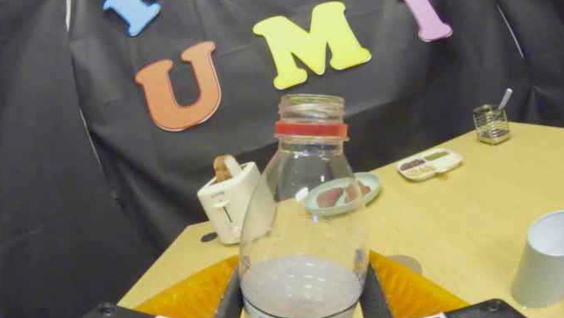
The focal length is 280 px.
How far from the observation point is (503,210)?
1.099ft

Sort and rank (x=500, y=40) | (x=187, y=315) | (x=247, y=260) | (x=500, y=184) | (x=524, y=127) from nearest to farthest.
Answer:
(x=187, y=315)
(x=247, y=260)
(x=500, y=184)
(x=524, y=127)
(x=500, y=40)

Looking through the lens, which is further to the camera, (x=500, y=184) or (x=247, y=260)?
(x=500, y=184)

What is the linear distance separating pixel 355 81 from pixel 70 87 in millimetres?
1105

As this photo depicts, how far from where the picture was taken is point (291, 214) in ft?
0.354

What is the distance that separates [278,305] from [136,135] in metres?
0.989

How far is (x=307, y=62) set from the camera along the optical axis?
2.805 feet

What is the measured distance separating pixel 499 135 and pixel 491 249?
0.495 m

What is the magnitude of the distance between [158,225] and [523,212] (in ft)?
3.616

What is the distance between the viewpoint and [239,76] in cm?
87.8

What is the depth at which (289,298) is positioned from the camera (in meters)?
0.101

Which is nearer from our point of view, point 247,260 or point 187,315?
point 187,315

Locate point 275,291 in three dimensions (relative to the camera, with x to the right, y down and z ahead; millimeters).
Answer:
(-4, 64, 103)

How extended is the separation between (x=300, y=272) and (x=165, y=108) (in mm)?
945

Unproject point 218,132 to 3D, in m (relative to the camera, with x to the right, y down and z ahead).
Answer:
(-0.216, -0.101, 0.909)

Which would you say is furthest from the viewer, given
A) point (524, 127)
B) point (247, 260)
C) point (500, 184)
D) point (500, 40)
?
point (500, 40)

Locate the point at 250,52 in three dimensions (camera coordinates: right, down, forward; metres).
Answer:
(-0.110, -0.411, 0.867)

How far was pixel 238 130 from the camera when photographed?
2.937 feet

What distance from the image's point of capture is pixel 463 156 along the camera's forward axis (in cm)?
62.8

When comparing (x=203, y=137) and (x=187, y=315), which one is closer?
(x=187, y=315)

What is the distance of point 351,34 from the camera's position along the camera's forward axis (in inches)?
32.77

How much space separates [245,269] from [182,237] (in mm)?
797

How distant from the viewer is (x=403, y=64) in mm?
824
